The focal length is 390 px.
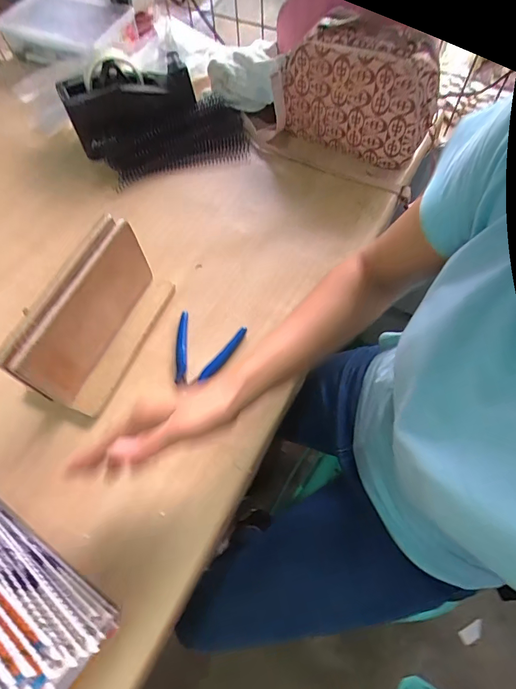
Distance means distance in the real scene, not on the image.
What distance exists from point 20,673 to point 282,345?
0.944 ft

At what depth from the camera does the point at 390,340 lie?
0.60 m

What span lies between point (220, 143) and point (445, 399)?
587 mm

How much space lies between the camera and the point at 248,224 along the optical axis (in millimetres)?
594

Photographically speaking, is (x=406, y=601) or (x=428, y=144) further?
(x=428, y=144)

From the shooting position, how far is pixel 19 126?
0.70 meters

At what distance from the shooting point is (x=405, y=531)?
458mm

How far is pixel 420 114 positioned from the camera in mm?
568

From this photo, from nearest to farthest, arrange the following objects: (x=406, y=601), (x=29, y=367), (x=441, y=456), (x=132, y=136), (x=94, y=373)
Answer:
1. (x=441, y=456)
2. (x=29, y=367)
3. (x=94, y=373)
4. (x=406, y=601)
5. (x=132, y=136)

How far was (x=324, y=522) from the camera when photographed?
0.56 m

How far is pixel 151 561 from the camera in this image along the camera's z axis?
0.38 meters

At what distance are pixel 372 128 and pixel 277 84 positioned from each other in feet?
0.56

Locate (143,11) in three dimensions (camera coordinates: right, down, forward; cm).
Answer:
(-26.7, -77.4, 91.8)

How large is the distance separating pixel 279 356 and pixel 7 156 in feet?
2.19

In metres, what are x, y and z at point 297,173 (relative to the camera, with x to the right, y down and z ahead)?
(0.067, -0.285, 0.660)

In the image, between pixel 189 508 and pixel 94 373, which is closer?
pixel 189 508

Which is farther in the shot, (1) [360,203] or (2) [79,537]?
(1) [360,203]

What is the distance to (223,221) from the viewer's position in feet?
1.96

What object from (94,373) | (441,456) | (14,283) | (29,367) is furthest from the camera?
(14,283)

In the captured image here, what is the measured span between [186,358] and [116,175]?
0.36 metres

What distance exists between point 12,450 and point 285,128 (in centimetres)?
62.3

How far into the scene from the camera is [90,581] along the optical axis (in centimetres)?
36.8

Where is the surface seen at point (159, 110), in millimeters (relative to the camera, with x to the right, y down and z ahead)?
(-178, -421, 712)
